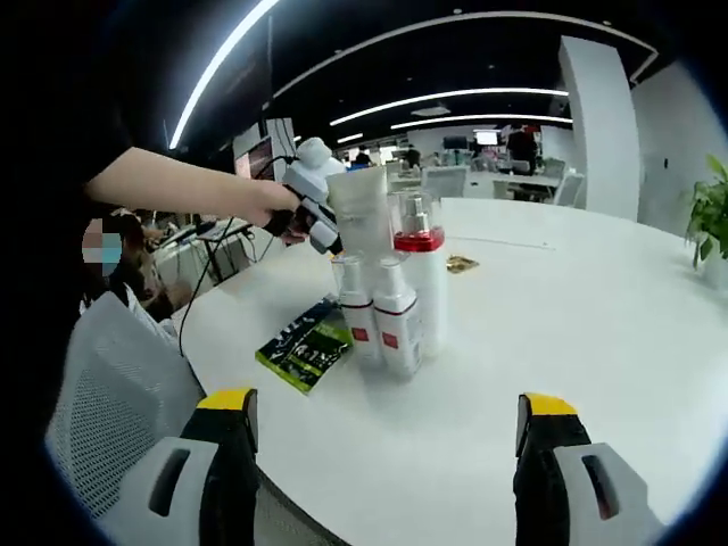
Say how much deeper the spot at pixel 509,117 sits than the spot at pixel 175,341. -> about 359.7 centimeters
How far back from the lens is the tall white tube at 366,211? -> about 19.8 centimeters
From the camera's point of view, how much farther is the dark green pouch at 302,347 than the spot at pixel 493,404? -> about 10.7 centimeters
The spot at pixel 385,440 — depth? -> about 16.3 centimeters
